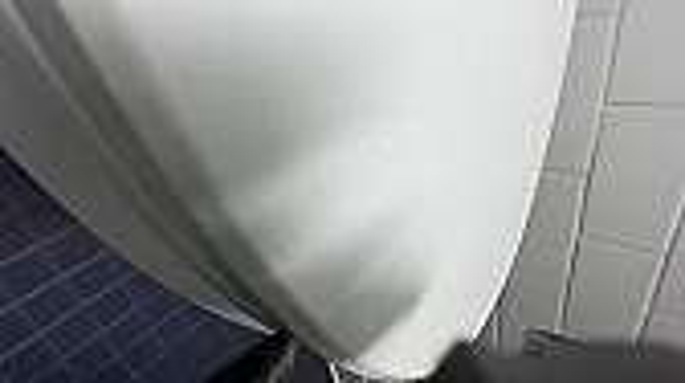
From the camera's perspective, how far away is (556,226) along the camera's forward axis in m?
0.433

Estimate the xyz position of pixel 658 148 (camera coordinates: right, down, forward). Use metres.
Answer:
(0.297, -0.050, 0.336)

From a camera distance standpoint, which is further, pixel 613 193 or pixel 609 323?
pixel 609 323

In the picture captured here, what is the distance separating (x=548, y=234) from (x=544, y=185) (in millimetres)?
66

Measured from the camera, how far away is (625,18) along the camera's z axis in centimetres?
30.9

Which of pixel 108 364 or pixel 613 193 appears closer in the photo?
pixel 613 193

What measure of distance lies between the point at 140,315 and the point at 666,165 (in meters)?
0.681

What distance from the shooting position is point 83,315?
0.495 meters

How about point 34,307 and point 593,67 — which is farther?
point 34,307

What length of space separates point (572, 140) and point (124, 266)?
1.947ft

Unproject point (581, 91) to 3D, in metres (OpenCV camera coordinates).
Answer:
(0.237, -0.108, 0.354)

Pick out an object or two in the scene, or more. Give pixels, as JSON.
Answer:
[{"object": "lid", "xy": [336, 152]}]

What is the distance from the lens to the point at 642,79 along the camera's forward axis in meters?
0.321

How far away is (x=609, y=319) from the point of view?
17.58 inches

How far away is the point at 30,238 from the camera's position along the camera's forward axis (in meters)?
0.434

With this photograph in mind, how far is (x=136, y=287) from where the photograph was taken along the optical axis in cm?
54.6

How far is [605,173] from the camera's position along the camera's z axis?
1.225 feet

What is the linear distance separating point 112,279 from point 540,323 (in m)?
0.611
